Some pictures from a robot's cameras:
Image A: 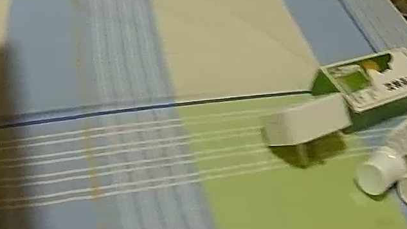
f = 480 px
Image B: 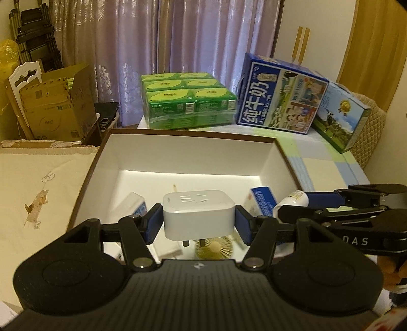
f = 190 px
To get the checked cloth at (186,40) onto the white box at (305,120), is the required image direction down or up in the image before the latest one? down
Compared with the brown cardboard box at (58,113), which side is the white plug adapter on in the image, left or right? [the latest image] right
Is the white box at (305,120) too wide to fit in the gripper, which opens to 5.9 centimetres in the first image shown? no
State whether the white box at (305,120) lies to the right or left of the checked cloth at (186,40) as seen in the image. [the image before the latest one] right
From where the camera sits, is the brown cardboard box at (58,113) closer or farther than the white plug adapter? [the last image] farther
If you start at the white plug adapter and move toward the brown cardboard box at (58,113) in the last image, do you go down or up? up
